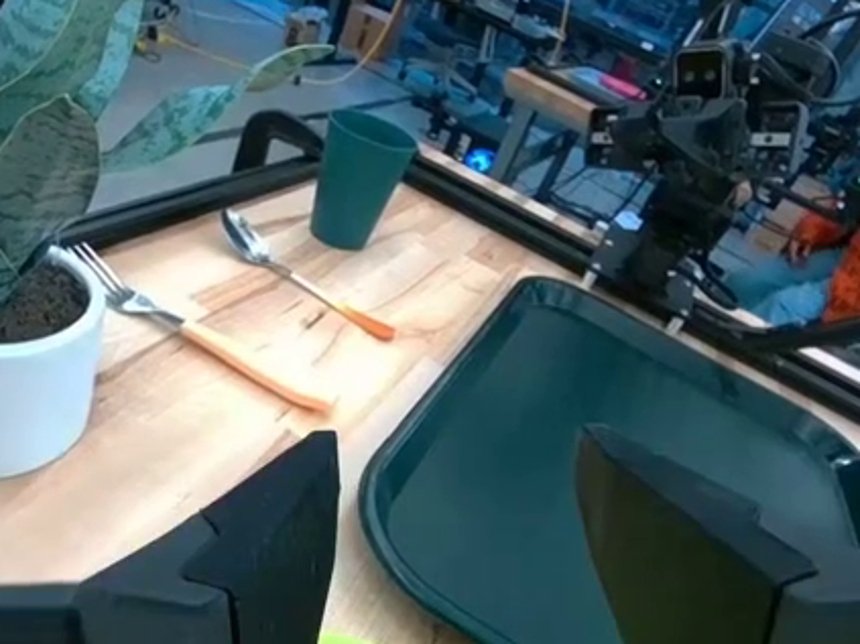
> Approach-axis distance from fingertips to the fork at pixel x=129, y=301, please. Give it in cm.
32 cm.
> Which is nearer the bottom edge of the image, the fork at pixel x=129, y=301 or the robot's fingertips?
The robot's fingertips are closer to the bottom edge than the fork at pixel x=129, y=301.
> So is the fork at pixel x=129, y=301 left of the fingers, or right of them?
Left, no doubt.
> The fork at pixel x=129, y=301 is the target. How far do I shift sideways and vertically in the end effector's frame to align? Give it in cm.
Move 19 cm left and 7 cm down.
